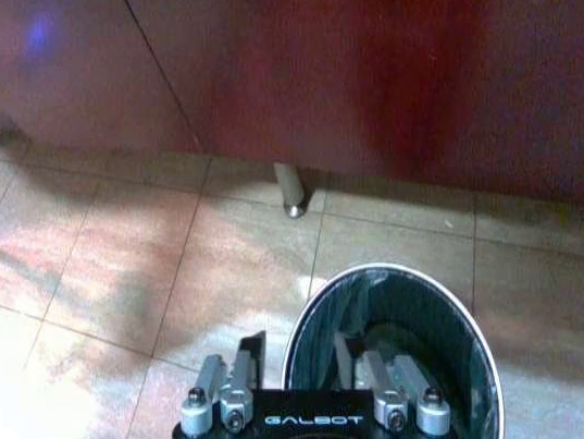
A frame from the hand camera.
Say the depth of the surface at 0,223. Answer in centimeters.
Approximately 96.4 centimeters.

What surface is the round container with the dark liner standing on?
On the tiled floor

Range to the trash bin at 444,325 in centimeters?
Approximately 44.2 centimeters.

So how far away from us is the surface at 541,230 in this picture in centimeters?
Approximately 68.7 centimeters.

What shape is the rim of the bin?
Round

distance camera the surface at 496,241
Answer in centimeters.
Approximately 69.4 centimeters.

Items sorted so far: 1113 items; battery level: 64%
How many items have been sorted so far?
1113 items

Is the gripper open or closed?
The gripper is open.

